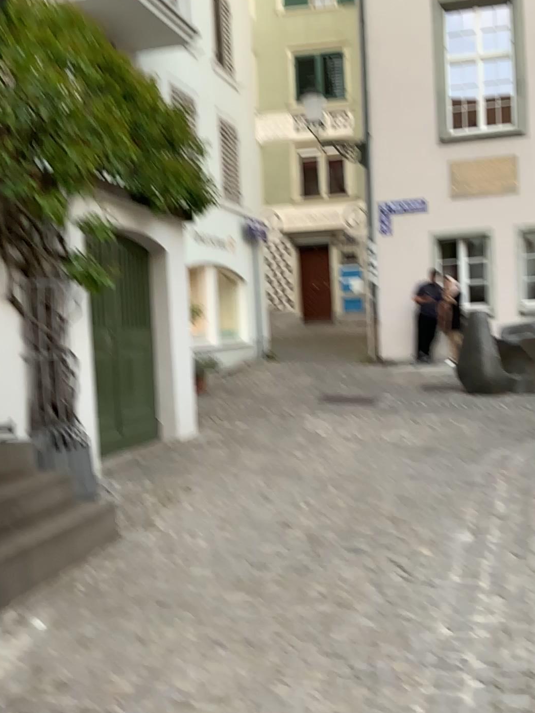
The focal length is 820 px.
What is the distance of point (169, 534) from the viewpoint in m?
4.83

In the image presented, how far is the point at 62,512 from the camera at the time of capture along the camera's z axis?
14.7 ft

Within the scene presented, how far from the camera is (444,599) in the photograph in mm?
3878

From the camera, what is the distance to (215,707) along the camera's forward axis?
2.88 metres

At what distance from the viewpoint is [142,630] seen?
351cm

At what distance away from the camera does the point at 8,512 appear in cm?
427

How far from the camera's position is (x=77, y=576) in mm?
4109

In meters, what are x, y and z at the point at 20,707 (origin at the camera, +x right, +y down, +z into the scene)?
(-0.88, 1.24, 2.89)

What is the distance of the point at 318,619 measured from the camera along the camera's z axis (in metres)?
3.66

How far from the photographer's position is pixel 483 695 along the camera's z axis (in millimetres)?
2940
